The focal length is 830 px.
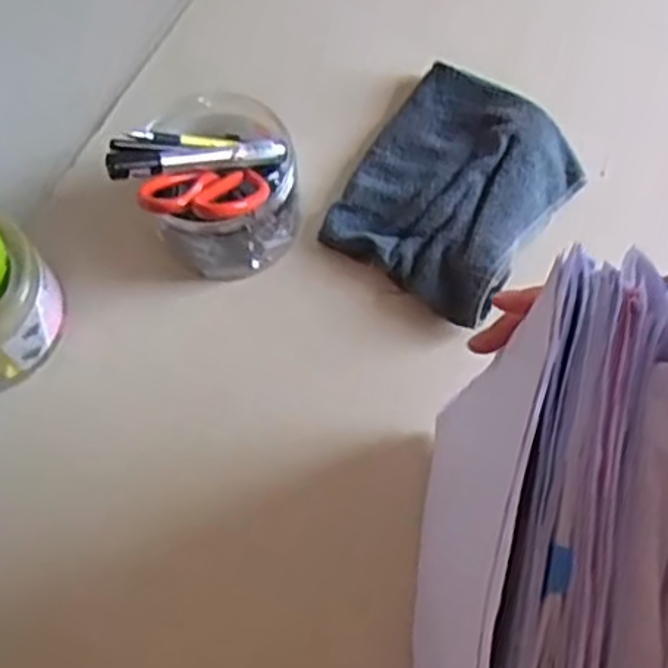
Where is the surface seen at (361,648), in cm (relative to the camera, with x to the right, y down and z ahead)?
(1.9, 20.9, 57.0)

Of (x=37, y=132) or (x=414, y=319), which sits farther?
(x=37, y=132)

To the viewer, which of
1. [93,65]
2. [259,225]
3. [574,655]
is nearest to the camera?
[574,655]

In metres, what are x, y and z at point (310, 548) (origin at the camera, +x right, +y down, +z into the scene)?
(-0.016, 0.149, 0.596)

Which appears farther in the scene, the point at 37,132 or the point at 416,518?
the point at 37,132

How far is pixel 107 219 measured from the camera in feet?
2.279

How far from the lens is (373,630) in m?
0.575

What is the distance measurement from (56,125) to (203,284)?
2.511 ft

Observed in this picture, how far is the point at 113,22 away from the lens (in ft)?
4.000

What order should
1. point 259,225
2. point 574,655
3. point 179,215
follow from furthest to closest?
point 259,225 → point 179,215 → point 574,655

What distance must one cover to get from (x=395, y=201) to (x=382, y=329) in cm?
10.3

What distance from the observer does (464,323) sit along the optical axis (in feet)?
2.061

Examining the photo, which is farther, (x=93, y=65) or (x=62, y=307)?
(x=93, y=65)

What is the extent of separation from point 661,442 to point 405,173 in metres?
0.424

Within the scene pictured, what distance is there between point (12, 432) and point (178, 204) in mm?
205

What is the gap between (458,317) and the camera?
629 mm

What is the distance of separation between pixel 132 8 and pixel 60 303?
72.9 cm

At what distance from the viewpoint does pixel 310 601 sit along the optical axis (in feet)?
1.917

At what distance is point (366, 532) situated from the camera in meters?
0.599

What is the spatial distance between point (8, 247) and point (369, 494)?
31.0cm

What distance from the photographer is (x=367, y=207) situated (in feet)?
2.178

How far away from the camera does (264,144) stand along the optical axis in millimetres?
641

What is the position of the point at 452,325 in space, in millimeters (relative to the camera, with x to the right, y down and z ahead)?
(91, -7, 632)
